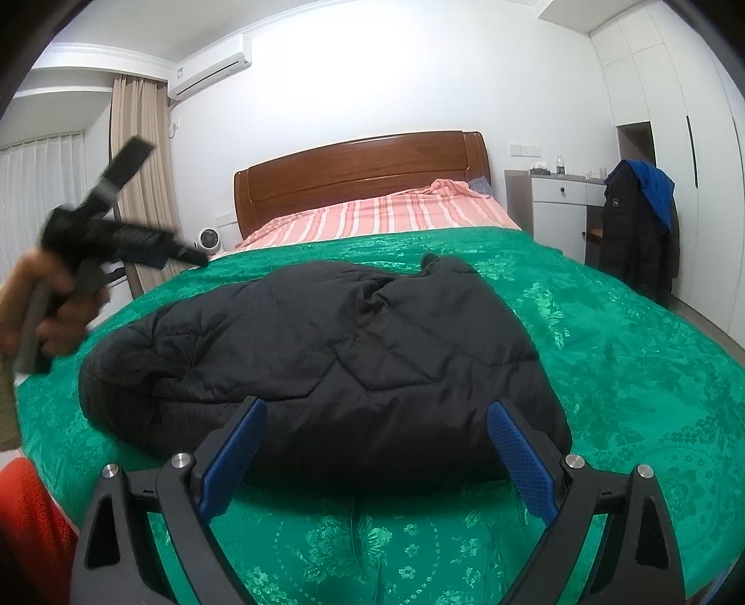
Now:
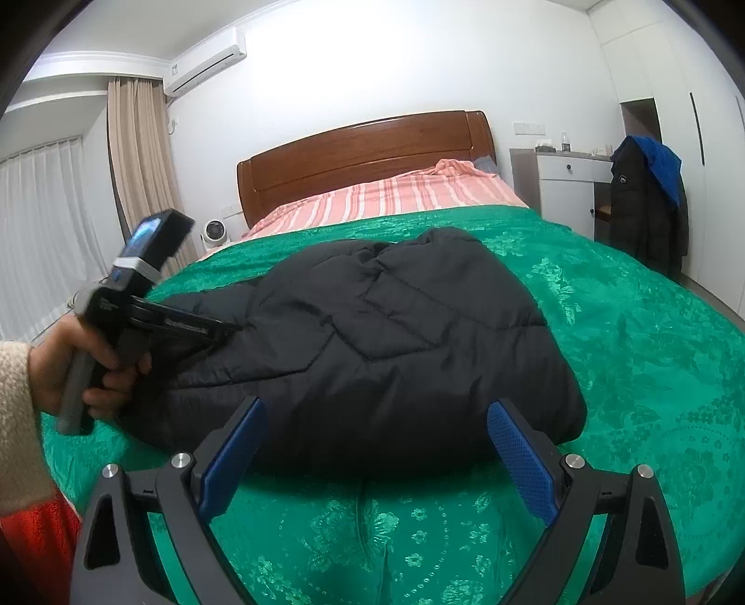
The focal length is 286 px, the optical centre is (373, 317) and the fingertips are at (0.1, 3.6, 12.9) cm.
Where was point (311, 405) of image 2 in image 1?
[311, 428]
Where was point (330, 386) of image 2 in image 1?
[332, 413]
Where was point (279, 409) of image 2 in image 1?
[277, 431]
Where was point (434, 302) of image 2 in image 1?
[432, 337]
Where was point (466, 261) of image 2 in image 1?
[464, 294]
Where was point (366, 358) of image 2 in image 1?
[366, 388]
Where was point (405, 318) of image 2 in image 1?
[405, 351]
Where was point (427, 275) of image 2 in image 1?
[426, 309]
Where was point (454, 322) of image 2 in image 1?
[451, 356]
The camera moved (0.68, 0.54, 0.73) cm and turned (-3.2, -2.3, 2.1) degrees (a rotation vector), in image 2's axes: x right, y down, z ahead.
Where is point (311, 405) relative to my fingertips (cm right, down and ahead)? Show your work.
Same point in image 1: (311, 428)
Lens distortion: too large to triangulate
Depth ≈ 14.1 cm
Right of the camera ≈ -3.2 cm
Down from the camera ≈ 4.5 cm
From the fingertips = (right, down, depth) − fingertips = (-3.2, 4.5, 14.1) − (0.1, 3.6, 12.9) = (-3.3, 0.9, 1.2) cm
Between the fingers? maybe
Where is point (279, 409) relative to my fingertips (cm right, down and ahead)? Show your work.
Same point in image 1: (277, 431)
Lens distortion: too large to triangulate
Depth ≈ 14.3 cm
Right of the camera ≈ -5.1 cm
Down from the camera ≈ 4.9 cm
From the fingertips = (right, down, depth) − fingertips = (-5.1, 4.9, 14.3) − (0.1, 3.6, 12.9) = (-5.2, 1.3, 1.4) cm
Between the fingers? no
